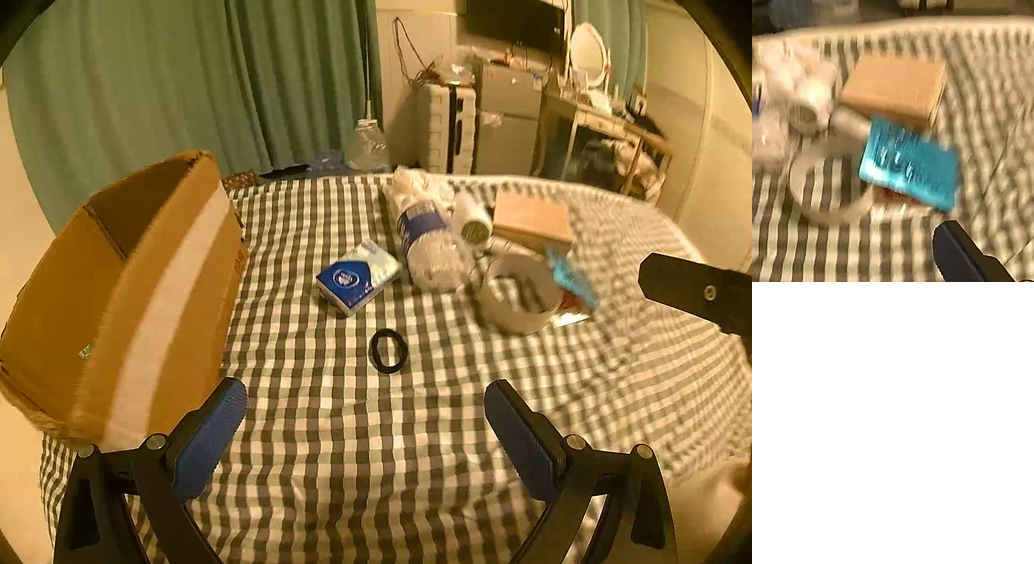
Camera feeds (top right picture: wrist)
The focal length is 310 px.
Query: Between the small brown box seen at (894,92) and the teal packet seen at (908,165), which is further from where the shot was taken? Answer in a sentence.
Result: Between the teal packet seen at (908,165) and the small brown box seen at (894,92), the greater distance from the camera belongs to the small brown box.
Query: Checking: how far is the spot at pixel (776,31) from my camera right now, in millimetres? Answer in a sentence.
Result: The depth of the spot at pixel (776,31) is 1490mm.
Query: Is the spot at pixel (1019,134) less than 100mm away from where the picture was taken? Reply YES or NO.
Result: NO
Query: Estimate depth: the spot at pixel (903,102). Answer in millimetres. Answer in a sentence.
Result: The spot at pixel (903,102) is at a depth of 314mm.
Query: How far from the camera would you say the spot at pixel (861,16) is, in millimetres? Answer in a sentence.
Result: In camera coordinates, the spot at pixel (861,16) has a depth of 1639mm.
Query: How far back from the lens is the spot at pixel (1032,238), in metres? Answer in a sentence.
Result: The camera sees the spot at pixel (1032,238) at a depth of 0.255m.
